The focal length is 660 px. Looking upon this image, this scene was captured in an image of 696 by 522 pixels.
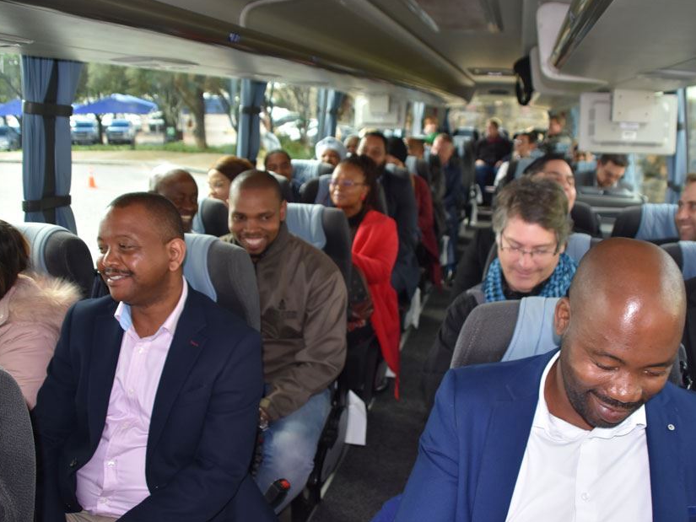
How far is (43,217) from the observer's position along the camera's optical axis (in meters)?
3.80

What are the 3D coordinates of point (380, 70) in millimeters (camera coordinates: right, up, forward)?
(343, 1977, 6802)

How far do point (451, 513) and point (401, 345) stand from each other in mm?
4412

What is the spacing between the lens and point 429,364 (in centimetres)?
250

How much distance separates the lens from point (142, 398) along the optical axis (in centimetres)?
218

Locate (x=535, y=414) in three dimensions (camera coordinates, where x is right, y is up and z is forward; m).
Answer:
(0.44, -0.36, 1.52)

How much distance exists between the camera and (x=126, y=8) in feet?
8.05

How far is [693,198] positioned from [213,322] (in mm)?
3089

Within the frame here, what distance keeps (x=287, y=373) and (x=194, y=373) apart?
3.13 ft

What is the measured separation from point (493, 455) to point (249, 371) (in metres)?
0.95

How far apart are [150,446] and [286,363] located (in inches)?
42.1

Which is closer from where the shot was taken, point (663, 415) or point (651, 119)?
point (663, 415)

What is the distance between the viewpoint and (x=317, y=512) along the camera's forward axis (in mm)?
3443

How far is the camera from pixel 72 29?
2553mm

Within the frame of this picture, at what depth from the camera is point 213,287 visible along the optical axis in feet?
8.61

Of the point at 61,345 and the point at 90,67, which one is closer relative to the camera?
the point at 61,345

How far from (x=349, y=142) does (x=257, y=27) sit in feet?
11.0

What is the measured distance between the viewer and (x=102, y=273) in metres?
2.15

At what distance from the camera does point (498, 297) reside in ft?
8.59

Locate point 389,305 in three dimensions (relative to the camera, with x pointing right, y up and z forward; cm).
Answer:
(28, -30, 442)

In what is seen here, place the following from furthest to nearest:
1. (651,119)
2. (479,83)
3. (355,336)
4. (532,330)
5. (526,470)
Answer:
(479,83)
(651,119)
(355,336)
(532,330)
(526,470)

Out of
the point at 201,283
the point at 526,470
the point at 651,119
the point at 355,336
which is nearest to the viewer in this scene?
the point at 526,470

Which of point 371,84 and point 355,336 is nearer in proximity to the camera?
point 355,336
